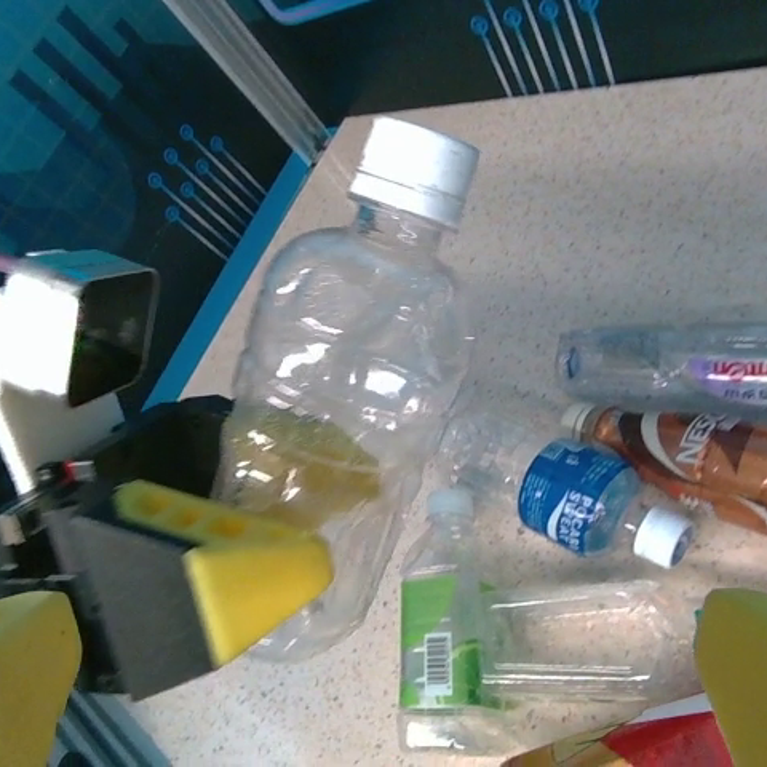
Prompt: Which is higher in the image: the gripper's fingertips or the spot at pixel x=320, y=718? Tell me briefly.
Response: The gripper's fingertips are higher in the image.

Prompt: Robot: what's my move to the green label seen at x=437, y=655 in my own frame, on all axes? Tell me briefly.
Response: Looks like 34mm right, 225mm down and 187mm forward.

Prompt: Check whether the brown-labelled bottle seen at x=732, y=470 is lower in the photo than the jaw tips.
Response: No.

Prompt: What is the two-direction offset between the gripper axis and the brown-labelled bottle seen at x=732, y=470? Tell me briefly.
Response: It's 183mm right and 107mm down.

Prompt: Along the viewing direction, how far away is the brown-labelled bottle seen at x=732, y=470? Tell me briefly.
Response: Somewhere near 321mm.

